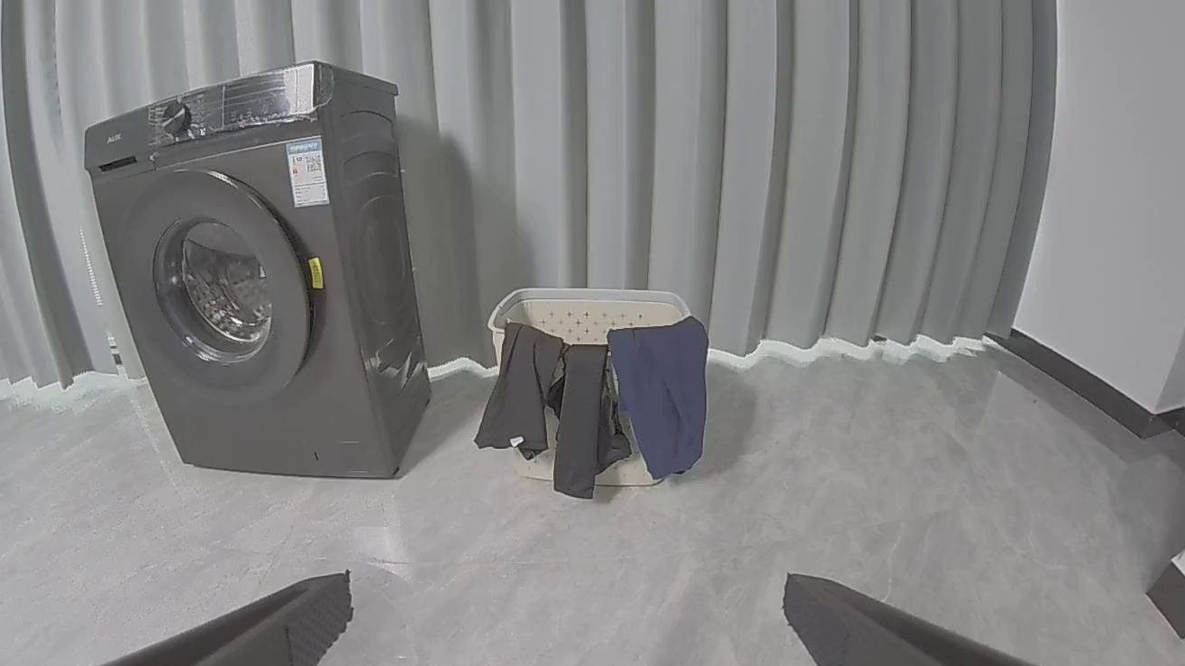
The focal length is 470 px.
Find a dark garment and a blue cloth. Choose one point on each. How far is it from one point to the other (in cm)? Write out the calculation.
Dark garment: pixel (529, 371), depth: about 80.7 cm
Blue cloth: pixel (660, 361), depth: about 77.4 cm
Difference in the image plane: about 22.1 cm
Depth difference = 80.7 - 77.4 = 3.3 cm
Distance = sqrt(difference in the image plane^2 + depth difference^2) = sqrt(22.1^2 + 3.3^2) = 22.3 cm
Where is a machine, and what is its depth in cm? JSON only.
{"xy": [252, 203], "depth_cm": 67.9}
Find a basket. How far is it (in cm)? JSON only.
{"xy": [577, 314], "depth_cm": 105.6}
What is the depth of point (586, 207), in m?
1.32
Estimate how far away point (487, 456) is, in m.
1.06
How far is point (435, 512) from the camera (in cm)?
89.4
